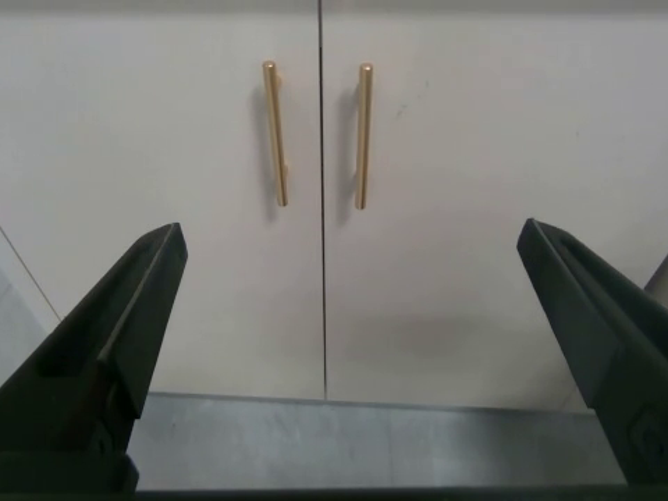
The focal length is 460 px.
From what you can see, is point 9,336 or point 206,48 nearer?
point 206,48

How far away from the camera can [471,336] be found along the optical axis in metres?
0.613

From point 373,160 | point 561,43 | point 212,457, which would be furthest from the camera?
point 212,457

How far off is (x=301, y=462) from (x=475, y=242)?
0.517m

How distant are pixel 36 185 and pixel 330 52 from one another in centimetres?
34.3

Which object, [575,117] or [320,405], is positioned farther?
[320,405]

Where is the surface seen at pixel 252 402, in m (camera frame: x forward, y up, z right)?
(0.852, -0.288, -0.155)

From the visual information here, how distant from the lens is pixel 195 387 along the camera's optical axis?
74.0 cm

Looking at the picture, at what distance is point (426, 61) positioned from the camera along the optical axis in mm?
364

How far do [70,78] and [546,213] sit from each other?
465 millimetres

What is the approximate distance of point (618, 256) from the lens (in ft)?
1.664

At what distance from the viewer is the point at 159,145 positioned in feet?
1.404

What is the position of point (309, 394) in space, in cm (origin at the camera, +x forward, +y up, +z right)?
(73.4, -23.3, -4.0)

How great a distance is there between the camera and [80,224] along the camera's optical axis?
0.507 metres

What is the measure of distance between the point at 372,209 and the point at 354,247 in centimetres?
5.7

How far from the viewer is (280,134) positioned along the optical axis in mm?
408

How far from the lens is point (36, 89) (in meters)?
0.396

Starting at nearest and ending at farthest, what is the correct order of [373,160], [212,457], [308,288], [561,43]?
[561,43] → [373,160] → [308,288] → [212,457]

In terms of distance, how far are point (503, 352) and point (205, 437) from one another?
0.534 meters

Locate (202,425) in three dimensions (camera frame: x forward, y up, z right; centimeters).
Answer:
(82.1, -32.0, -24.2)

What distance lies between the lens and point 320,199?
1.523ft

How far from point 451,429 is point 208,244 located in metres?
0.576

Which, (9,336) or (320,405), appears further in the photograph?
(320,405)
